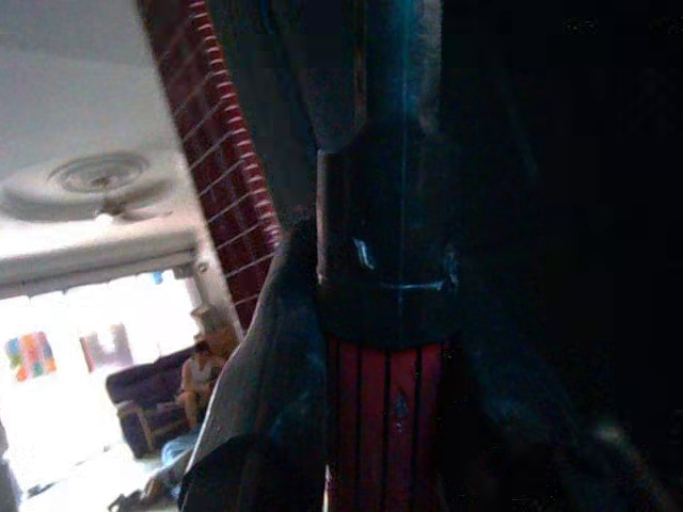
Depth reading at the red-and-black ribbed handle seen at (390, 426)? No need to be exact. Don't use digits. Seven centimetres.
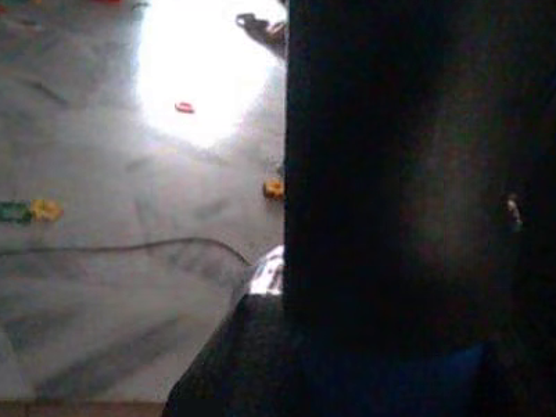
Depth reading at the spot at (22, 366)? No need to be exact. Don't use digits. One hundred centimetres.
